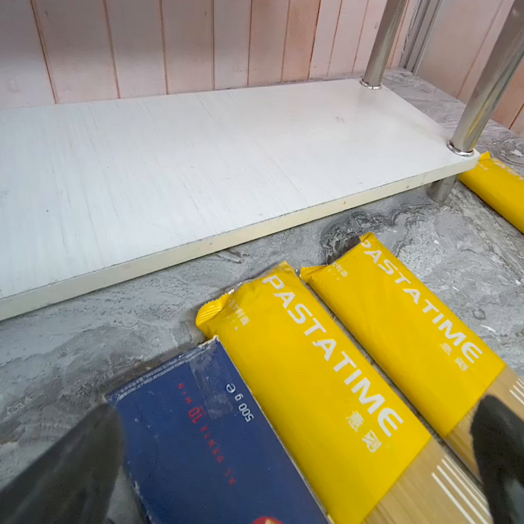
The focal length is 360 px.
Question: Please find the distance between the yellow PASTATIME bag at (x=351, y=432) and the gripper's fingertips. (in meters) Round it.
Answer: approx. 0.14 meters

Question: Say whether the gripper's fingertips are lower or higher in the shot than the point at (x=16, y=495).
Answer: higher

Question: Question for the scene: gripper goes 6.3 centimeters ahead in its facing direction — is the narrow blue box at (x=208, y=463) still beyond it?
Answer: no

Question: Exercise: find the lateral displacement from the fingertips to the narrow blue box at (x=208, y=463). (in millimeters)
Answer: left: 42 millimeters

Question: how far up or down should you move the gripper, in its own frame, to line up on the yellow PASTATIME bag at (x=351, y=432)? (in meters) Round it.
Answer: down: 0.11 meters

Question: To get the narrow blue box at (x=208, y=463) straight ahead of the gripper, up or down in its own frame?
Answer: down

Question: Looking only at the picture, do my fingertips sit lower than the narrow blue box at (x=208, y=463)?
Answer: no

